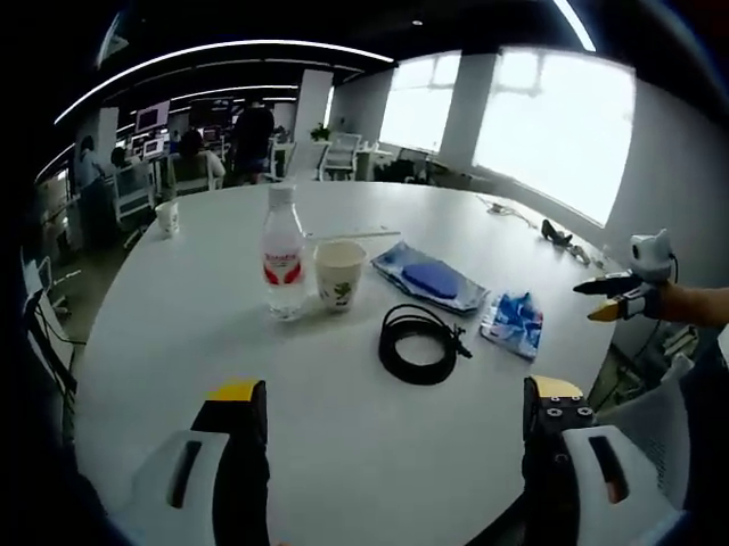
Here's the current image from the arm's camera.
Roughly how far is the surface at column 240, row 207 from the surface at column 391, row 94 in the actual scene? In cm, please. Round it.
440cm
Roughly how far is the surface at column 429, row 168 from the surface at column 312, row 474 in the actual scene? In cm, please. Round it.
312cm
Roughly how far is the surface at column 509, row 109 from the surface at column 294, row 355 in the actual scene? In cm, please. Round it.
298cm
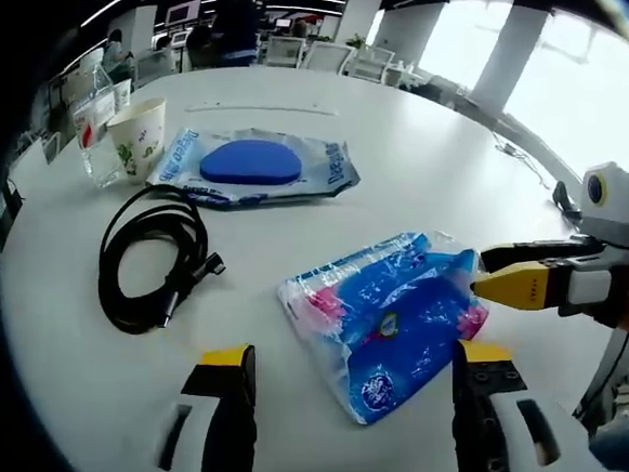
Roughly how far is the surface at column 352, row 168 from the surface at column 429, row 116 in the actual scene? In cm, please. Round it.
58cm
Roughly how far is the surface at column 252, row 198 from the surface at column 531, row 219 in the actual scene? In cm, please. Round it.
50cm
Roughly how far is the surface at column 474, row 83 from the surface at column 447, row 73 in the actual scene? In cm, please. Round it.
70cm
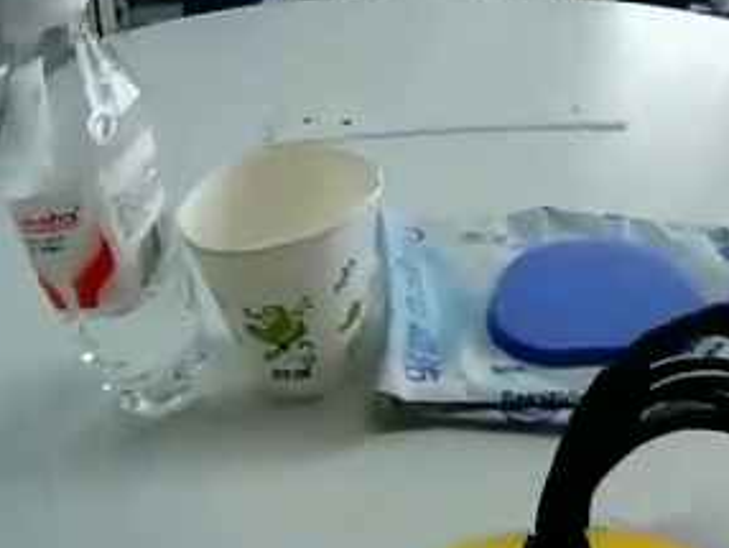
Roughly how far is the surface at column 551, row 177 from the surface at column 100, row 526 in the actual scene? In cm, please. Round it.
33cm
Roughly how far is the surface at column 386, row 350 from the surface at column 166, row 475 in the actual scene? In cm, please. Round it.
11cm
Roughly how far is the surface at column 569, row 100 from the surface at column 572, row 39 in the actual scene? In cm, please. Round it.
24cm
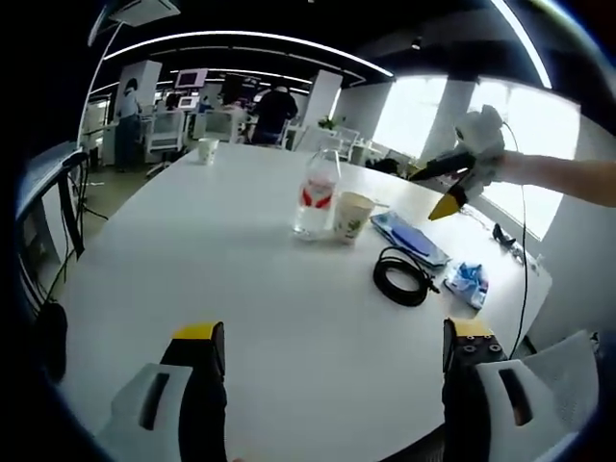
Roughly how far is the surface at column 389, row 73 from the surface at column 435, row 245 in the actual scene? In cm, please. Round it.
475cm
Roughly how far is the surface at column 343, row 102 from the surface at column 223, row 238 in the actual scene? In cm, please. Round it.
706cm
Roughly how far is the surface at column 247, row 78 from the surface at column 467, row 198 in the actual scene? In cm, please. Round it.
348cm
